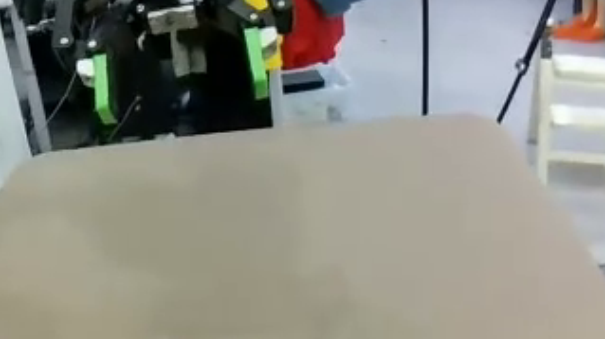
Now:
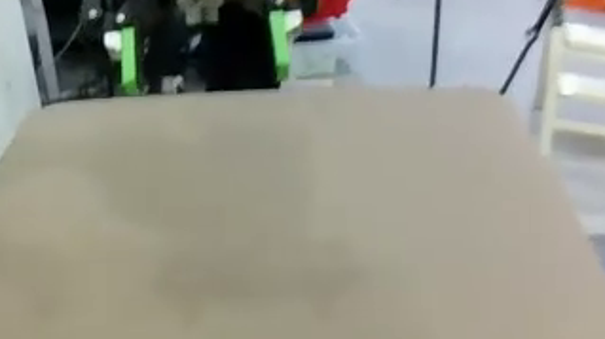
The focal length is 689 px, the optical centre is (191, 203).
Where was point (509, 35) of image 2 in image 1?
[499, 70]
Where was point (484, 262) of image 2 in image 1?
[485, 287]
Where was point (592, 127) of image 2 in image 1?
[588, 156]
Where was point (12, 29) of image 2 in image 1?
[2, 92]
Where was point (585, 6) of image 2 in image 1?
[573, 37]
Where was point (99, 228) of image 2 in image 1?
[86, 274]
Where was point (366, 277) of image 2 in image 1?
[364, 310]
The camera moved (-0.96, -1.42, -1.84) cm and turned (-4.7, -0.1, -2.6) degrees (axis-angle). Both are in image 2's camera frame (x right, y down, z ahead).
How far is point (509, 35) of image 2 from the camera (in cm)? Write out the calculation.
Same point in image 1: (499, 70)
Lens distortion: too large to triangulate
Estimated depth ≈ 329.7 cm
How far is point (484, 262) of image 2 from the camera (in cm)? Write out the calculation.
Same point in image 1: (485, 287)
Lens distortion: too large to triangulate
Estimated depth ≈ 53.9 cm
